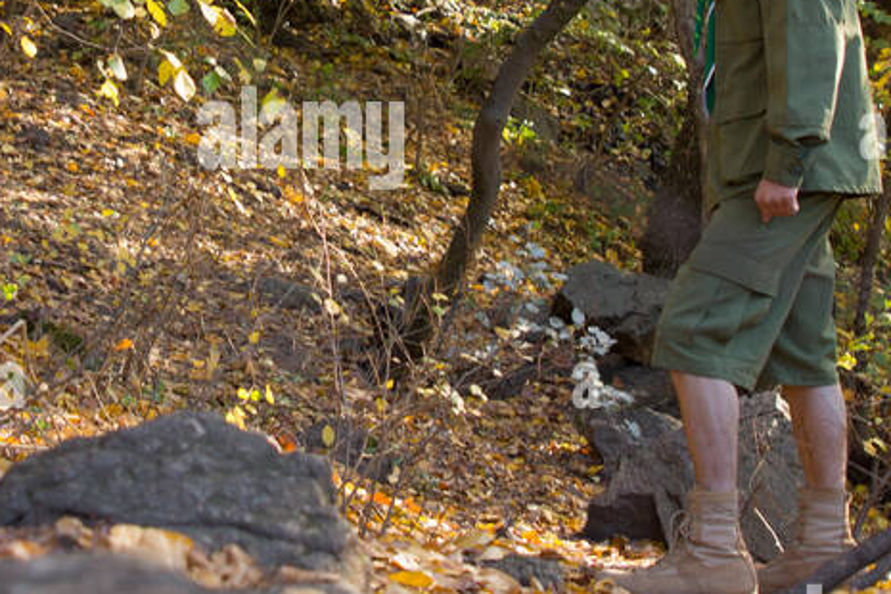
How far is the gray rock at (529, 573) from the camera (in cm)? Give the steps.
Endpoints: (483, 560), (565, 574)
Real size ≈ 21.7 cm
Size in pixels = √((565 - 483)² + (574 - 560)²) = 83 px
Focal length ≈ 1730 px
Distance = focal length · real size / size in pixels = 1730 · 21.7 / 83 = 452.3 cm
